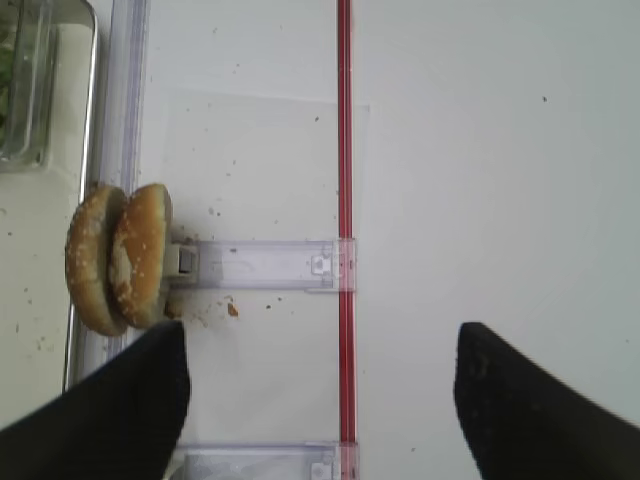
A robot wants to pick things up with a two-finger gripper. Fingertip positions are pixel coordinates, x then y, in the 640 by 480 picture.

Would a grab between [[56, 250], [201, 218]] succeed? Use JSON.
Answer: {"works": true}

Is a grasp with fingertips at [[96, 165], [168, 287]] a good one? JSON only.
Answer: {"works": false, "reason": "finger_hits_object"}

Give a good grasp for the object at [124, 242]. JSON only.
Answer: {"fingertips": [[57, 268], [199, 248]]}

